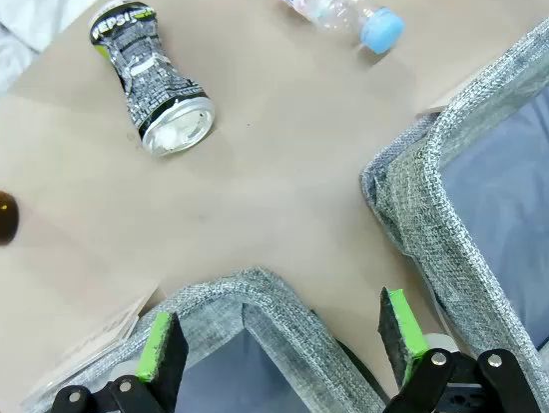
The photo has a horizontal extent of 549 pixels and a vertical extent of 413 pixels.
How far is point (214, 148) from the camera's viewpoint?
0.265 m

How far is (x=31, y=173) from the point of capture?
28.6cm

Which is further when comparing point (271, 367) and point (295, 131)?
point (295, 131)

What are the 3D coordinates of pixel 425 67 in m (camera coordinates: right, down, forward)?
(0.118, -0.108, 0.252)

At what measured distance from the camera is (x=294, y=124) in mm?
259

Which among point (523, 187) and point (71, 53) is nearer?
point (523, 187)

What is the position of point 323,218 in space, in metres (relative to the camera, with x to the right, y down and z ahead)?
(0.034, 0.008, 0.249)

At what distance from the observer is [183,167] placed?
0.266 metres

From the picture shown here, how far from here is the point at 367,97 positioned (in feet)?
0.836

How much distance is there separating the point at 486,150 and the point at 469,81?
57 millimetres

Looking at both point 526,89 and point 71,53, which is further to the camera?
point 71,53

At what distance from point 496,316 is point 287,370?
149 mm

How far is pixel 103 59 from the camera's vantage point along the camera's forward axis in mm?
289

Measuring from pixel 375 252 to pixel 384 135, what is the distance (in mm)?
84

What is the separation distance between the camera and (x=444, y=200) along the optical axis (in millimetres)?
126

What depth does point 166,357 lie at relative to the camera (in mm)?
110

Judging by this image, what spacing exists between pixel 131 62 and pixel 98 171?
9.6 centimetres

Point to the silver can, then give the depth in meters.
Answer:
(154, 80), 0.225 meters
